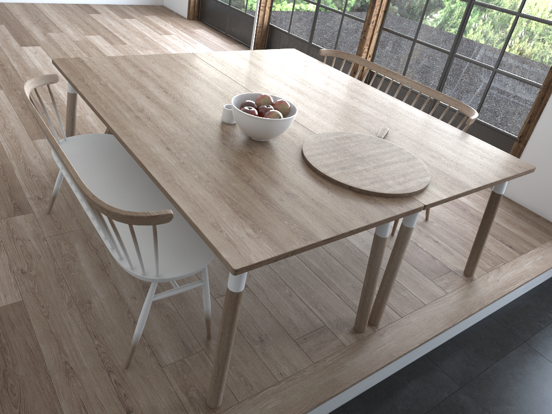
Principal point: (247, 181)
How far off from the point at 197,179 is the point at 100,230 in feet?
1.56

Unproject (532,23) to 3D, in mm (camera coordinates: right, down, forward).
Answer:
(2100, -1167, 3530)

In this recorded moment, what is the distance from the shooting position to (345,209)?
1840 mm

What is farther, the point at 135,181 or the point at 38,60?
the point at 38,60

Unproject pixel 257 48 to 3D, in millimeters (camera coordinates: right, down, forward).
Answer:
(117, -1727, 6176)

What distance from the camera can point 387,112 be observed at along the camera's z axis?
113 inches

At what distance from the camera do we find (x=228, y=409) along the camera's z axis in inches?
73.7

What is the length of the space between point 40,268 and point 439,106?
11.6 ft

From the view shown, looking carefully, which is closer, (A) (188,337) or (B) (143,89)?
(A) (188,337)

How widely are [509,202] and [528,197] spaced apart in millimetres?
131

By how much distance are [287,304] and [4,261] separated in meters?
1.44

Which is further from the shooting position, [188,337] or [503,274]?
[503,274]

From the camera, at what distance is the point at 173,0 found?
7709mm

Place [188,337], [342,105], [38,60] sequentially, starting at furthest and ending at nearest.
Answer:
[38,60], [342,105], [188,337]

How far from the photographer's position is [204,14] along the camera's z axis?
7273mm

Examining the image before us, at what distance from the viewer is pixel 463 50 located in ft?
13.1

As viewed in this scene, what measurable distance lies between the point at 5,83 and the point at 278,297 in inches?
131

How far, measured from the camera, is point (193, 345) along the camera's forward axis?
2.11 metres

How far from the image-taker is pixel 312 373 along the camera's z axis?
2.07 metres

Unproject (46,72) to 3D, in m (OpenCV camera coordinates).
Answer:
(-1.98, -1.07, 4.66)

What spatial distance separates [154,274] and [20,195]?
4.92ft

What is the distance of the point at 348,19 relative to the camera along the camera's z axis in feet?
16.3

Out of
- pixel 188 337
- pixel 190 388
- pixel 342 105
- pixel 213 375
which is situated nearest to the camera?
pixel 213 375
